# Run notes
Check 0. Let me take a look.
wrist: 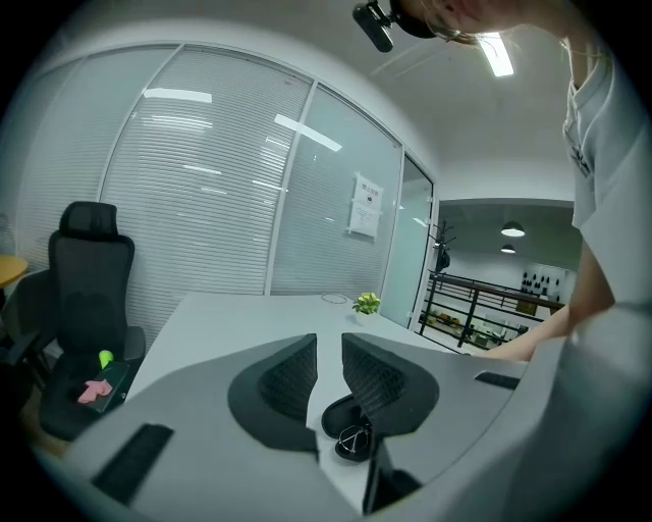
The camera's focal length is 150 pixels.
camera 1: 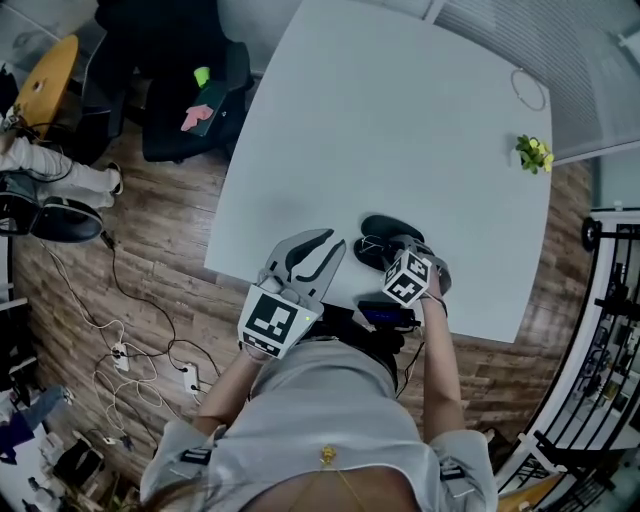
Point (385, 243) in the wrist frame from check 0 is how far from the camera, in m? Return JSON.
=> {"estimate_m": 1.39}
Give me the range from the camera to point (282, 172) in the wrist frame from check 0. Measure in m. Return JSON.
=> {"estimate_m": 0.83}
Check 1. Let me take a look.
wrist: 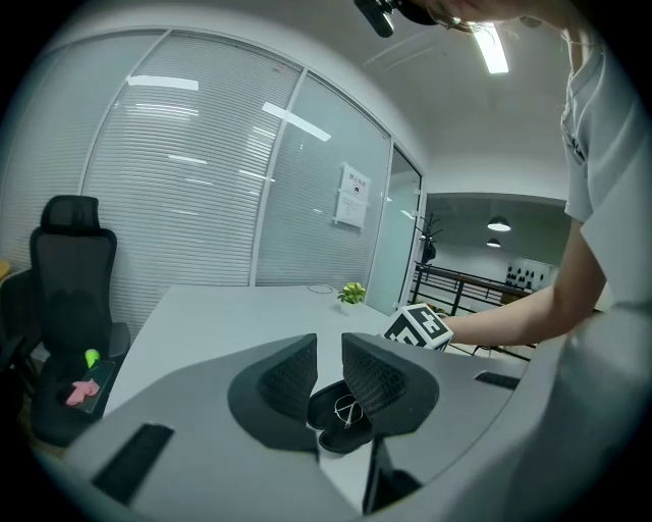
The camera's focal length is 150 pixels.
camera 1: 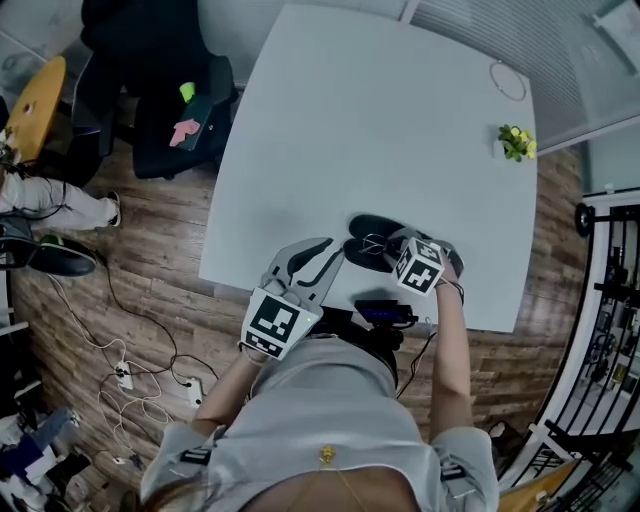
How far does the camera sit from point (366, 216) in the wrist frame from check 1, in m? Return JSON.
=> {"estimate_m": 1.32}
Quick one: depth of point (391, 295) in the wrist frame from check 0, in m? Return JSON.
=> {"estimate_m": 1.66}
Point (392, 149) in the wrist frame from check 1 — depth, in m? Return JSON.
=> {"estimate_m": 1.35}
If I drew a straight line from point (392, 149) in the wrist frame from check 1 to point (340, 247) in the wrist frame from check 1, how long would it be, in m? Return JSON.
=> {"estimate_m": 1.23}
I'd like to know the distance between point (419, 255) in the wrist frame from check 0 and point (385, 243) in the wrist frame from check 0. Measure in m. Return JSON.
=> {"estimate_m": 0.85}
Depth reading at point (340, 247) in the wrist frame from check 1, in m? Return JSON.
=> {"estimate_m": 1.21}
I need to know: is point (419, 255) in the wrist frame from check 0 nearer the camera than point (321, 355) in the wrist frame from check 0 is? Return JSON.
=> {"estimate": false}
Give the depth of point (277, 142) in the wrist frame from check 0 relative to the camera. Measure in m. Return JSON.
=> {"estimate_m": 0.77}
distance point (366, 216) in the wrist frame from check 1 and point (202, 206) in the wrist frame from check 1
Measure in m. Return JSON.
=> {"estimate_m": 1.20}
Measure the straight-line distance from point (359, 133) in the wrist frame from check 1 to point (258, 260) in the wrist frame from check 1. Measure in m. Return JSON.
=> {"estimate_m": 1.31}
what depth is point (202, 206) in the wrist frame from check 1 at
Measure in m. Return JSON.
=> {"estimate_m": 0.63}
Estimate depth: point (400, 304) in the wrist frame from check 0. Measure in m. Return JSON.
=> {"estimate_m": 1.84}
